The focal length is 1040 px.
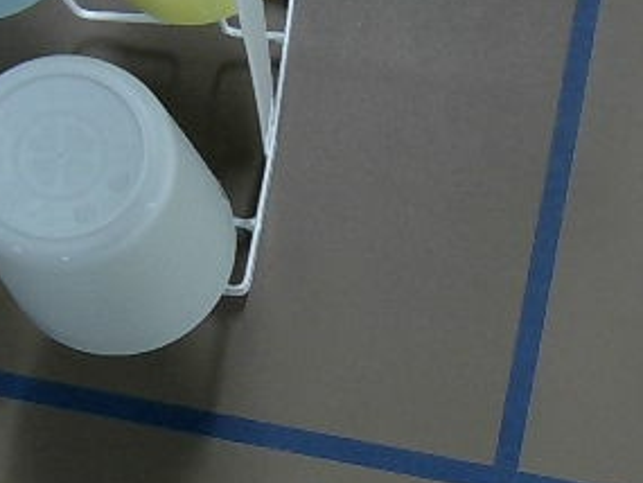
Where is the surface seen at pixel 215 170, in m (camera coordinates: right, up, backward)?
(-0.043, 0.029, -0.431)

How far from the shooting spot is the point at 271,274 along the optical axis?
42.2 cm

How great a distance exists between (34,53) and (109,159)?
19.4cm

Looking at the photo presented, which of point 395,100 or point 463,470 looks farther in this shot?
point 395,100

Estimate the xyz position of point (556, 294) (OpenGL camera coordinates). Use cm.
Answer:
(9.5, -2.2, -42.1)

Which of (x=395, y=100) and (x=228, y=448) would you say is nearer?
(x=228, y=448)

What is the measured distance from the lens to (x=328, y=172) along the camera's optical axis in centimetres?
43.1

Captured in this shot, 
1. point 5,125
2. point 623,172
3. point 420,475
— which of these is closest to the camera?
point 5,125

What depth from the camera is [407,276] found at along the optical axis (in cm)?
42.2

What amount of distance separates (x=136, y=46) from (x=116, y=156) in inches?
7.38

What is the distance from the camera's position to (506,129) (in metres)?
0.436

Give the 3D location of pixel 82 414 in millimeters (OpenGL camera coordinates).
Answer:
(-95, -68, -409)

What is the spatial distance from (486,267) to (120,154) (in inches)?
7.88

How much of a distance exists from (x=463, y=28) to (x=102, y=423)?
0.220 m

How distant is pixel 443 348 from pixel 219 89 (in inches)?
5.53

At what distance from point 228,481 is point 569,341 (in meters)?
0.147

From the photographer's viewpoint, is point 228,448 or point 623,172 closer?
point 228,448

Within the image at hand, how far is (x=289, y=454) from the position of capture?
1.335ft

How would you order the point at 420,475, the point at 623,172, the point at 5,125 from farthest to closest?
the point at 623,172 > the point at 420,475 > the point at 5,125

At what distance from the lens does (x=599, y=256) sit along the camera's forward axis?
0.425 meters

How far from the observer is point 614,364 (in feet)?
1.364

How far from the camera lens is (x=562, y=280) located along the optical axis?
1.387 ft

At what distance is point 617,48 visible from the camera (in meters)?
0.444
